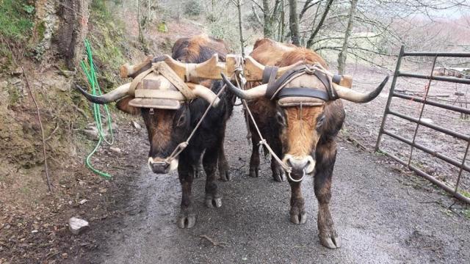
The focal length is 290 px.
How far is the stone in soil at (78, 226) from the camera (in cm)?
342.4
